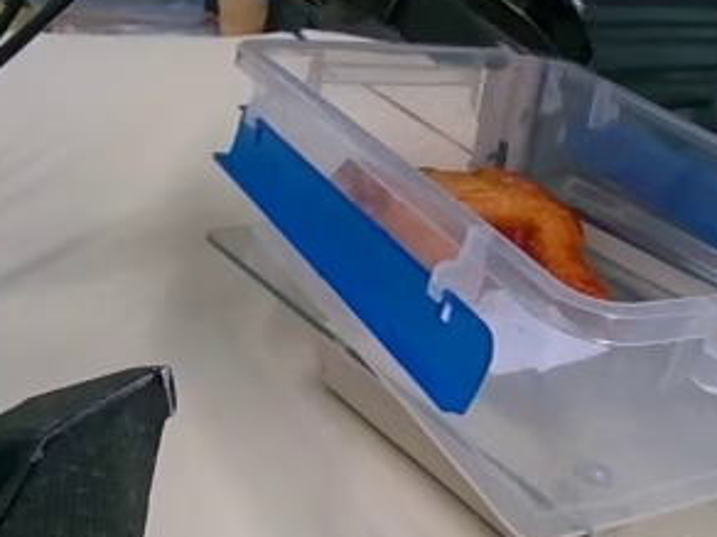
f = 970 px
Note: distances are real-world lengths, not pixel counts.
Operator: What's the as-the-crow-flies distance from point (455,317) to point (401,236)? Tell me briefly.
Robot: Around 29mm.
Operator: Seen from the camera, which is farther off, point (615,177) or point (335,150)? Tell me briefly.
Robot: Point (615,177).
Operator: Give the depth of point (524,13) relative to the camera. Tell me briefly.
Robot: That's 328mm.
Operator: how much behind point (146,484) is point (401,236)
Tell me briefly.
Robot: by 148mm
